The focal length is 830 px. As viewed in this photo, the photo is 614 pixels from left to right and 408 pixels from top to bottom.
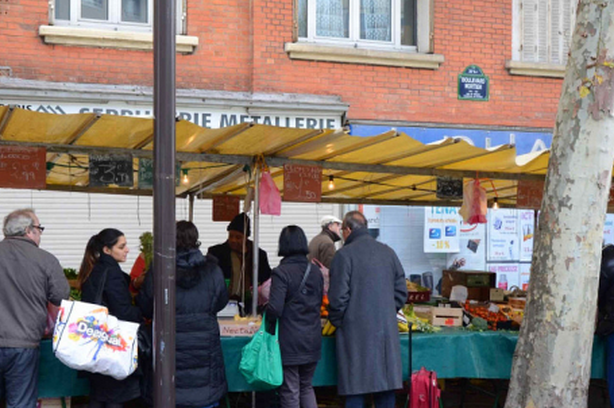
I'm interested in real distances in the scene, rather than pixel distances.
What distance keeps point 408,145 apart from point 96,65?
226 inches

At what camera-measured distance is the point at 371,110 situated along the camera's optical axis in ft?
41.2

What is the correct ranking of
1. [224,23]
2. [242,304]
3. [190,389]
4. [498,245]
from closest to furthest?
1. [190,389]
2. [242,304]
3. [224,23]
4. [498,245]

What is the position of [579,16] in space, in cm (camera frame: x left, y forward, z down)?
(-215, 673, -148)

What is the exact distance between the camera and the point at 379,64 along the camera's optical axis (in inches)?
498

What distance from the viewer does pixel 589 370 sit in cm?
660

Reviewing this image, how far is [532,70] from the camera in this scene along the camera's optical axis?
13489 mm

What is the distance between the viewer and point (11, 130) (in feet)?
21.8

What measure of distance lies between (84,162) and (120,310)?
3146 mm

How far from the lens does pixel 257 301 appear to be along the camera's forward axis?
25.0 feet

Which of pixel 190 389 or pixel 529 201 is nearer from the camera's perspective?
pixel 190 389

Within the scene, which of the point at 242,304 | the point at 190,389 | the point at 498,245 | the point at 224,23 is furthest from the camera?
the point at 498,245

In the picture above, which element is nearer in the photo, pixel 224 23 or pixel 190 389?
pixel 190 389

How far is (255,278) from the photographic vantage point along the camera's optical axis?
24.6 feet

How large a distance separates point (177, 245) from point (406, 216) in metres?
7.83

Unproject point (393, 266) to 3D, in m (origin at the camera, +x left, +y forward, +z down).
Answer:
(-0.72, 7.00, 0.53)

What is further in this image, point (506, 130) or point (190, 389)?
point (506, 130)

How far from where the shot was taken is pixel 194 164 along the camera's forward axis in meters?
8.51

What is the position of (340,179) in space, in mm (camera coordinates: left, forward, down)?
(-392, 9769, -291)

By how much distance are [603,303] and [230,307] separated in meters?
3.51

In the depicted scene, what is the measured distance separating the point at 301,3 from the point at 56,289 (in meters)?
7.65

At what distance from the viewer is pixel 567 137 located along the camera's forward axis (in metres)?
6.60

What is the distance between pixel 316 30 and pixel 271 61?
1.01 m
